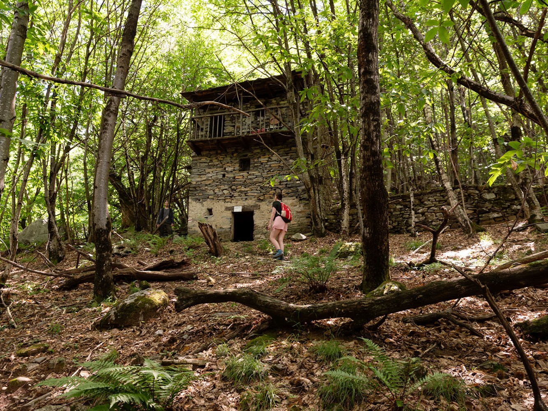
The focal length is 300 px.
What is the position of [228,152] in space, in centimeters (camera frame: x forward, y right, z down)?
(1390, -209, -242)

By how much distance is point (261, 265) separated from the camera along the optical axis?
7.18 m

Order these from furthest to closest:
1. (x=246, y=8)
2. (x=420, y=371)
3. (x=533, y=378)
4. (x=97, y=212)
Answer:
(x=246, y=8) > (x=97, y=212) > (x=420, y=371) > (x=533, y=378)

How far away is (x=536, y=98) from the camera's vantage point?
275 inches

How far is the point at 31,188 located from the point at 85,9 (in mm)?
11450

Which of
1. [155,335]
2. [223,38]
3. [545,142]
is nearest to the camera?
[545,142]

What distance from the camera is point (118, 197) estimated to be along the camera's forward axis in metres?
16.6

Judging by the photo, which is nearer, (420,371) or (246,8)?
(420,371)

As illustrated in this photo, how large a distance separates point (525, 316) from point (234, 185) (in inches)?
446

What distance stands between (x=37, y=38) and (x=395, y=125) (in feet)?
28.6

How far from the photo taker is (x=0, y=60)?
1.38 m

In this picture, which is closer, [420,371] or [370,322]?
[420,371]

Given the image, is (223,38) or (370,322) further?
(223,38)

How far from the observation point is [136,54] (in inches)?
411

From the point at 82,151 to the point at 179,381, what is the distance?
59.0 feet

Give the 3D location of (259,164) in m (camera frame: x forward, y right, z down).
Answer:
(13.40, -0.64, -1.82)

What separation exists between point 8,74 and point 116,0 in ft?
19.5

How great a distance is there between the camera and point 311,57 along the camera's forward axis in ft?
27.5

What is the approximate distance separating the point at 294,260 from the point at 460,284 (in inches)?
88.5

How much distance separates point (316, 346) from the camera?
279cm

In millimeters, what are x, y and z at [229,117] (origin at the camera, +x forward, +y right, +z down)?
(14145, -2092, -4070)

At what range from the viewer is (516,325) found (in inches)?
113

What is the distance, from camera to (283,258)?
776 centimetres
